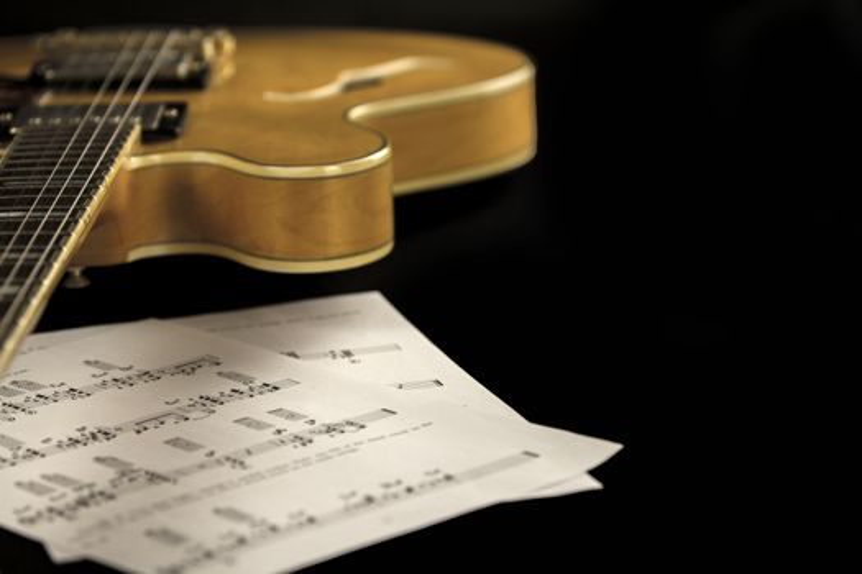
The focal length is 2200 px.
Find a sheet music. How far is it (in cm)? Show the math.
Position in the image: (348, 351)
Edges: (33, 337), (590, 479)
Apparent span = sqrt((590 - 33)^2 + (479 - 337)^2) = 575 px
Real span ≈ 26.0 cm
Distance from the camera = focal length * real span / apparent span = 2200 * 26.0 / 575 = 99.5 cm
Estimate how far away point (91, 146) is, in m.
1.025
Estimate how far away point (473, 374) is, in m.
0.956
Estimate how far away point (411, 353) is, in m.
0.980
